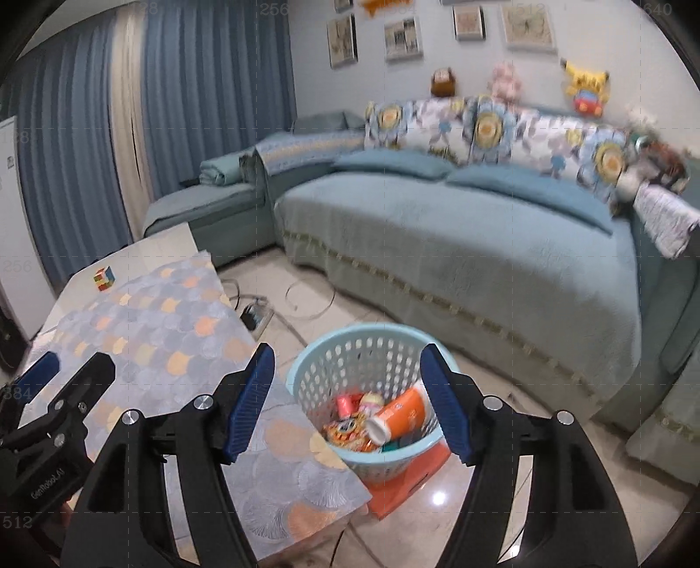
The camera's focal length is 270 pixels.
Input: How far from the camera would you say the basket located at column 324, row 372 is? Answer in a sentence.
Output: It's roughly 19.2 inches from the lens.
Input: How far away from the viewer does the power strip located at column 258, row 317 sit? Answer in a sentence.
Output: It's about 39.6 inches away.
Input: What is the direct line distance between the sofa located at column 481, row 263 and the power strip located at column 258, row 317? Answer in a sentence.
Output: They're about 31.8 inches apart.
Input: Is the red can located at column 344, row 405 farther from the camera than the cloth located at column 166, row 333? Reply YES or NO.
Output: YES
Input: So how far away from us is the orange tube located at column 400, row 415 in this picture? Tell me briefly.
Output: Depth: 15.9 inches.
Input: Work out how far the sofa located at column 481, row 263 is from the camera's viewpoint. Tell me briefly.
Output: Somewhere near 23.6 inches.
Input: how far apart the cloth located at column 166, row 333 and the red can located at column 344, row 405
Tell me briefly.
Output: roughly 14.7 inches
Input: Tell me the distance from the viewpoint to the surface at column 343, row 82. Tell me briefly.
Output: 67.1 inches, roughly.
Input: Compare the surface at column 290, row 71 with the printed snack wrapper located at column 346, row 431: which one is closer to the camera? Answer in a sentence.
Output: The printed snack wrapper located at column 346, row 431 is closer.
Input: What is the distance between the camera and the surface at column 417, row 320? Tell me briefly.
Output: Roughly 33.3 inches from the viewpoint.
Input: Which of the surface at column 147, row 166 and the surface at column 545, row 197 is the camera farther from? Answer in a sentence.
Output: The surface at column 147, row 166 is deeper.
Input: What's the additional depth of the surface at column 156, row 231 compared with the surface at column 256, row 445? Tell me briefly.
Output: by 32.5 inches
